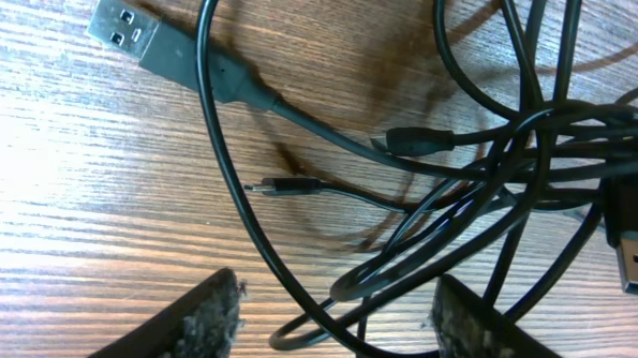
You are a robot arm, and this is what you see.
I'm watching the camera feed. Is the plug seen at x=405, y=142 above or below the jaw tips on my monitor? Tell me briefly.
In the image, the plug seen at x=405, y=142 is above the jaw tips.

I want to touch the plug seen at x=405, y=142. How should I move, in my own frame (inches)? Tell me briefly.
1.0 inches to the right, 0.9 inches up and 1.9 inches forward, gripper frame.

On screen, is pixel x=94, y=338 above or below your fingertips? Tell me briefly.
Pixel x=94, y=338 appears below the fingertips in the picture.

